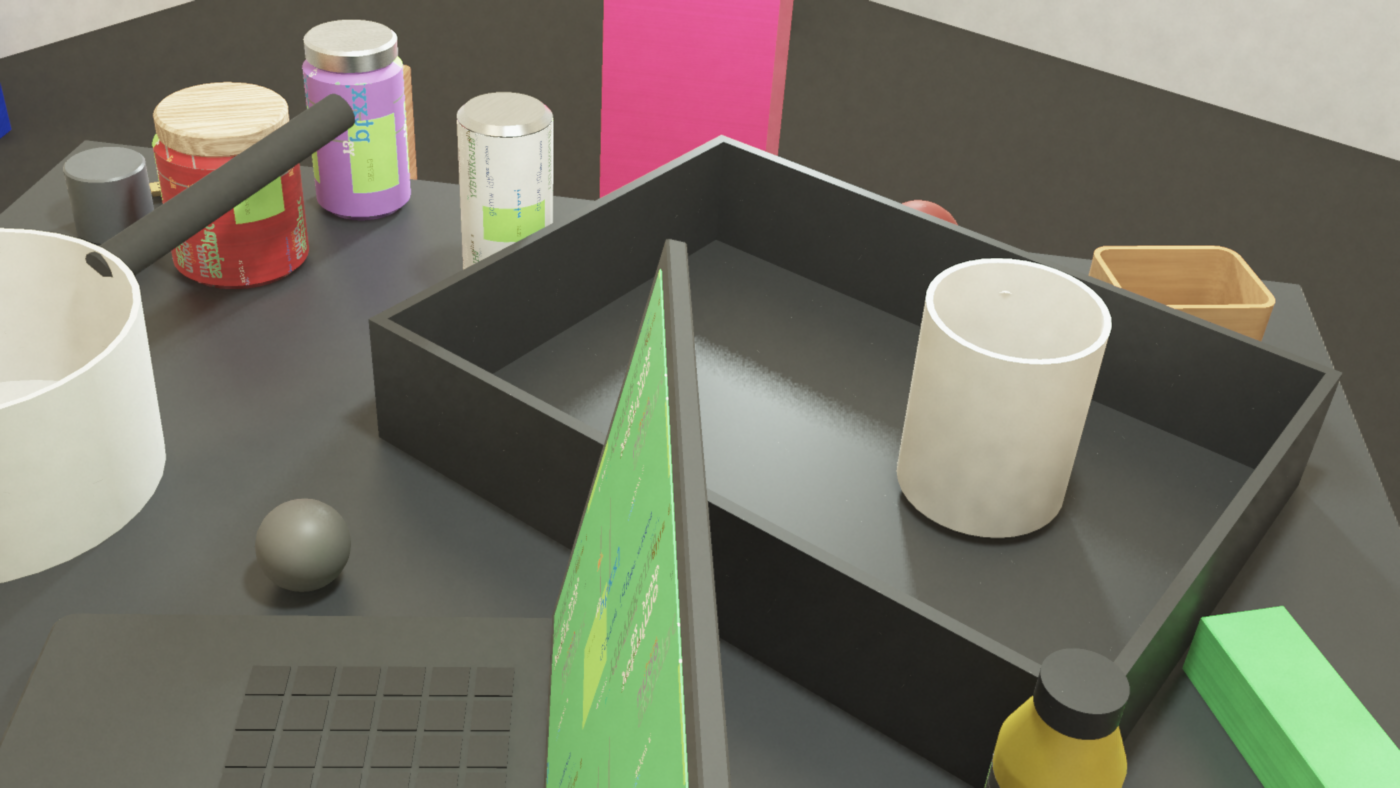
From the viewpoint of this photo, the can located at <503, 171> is seventy-eight centimetres away.
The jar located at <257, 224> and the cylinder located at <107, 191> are eleven centimetres apart.
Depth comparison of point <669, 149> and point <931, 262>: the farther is point <669, 149>.
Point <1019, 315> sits seventy-three centimetres from the camera.
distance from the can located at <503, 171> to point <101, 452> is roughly twenty-six centimetres
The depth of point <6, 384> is seventy-seven centimetres.
